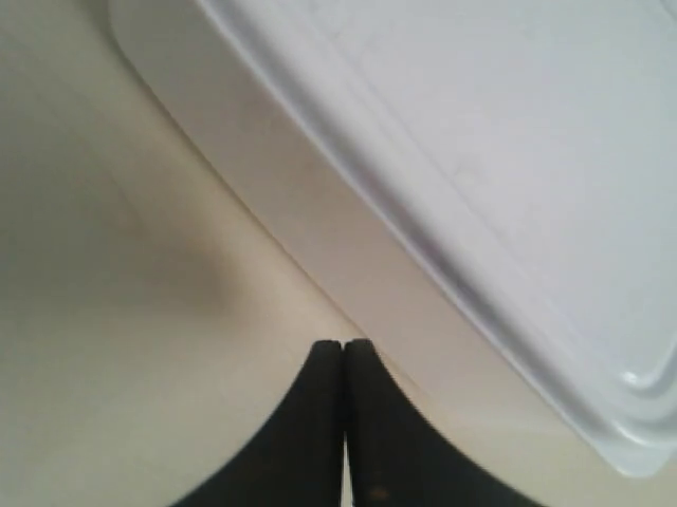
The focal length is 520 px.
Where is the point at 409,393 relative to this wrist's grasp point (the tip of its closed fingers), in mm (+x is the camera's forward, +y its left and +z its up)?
(35, -20, -14)

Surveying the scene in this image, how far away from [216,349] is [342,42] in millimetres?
82

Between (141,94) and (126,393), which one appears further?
(141,94)

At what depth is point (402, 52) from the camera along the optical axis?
0.355ft

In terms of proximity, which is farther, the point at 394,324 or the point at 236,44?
the point at 394,324

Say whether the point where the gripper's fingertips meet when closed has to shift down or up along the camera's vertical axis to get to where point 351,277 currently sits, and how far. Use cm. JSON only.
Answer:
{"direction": "up", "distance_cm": 2.3}

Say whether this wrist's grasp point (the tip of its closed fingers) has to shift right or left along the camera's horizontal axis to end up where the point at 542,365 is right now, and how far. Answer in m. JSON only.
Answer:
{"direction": "right", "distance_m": 0.038}

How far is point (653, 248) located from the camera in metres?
0.125

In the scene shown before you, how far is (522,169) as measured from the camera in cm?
11.4

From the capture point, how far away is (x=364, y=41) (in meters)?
0.105

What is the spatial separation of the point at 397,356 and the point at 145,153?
9.0 cm

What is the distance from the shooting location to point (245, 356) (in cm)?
13.8

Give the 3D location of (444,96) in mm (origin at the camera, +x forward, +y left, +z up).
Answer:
(110, -23, 29)

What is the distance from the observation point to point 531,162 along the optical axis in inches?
4.56

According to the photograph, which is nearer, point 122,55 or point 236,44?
point 236,44

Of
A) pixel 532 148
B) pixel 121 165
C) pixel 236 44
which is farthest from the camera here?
pixel 121 165

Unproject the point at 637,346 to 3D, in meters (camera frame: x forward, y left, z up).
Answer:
(0.113, -0.065, -0.024)

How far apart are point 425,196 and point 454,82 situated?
29 mm

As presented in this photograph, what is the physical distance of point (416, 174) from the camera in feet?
0.332

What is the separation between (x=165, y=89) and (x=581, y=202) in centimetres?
10.6

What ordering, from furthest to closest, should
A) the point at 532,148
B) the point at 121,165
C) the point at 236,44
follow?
the point at 121,165 > the point at 532,148 > the point at 236,44

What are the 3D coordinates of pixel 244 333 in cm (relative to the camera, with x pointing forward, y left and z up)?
(14.0, 2.5, -2.7)

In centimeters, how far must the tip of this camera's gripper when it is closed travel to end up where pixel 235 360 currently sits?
3.3

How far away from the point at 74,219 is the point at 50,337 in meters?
0.029

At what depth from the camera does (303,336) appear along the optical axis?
0.481 ft

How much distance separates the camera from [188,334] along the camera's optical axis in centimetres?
13.4

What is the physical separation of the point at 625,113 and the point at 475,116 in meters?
0.051
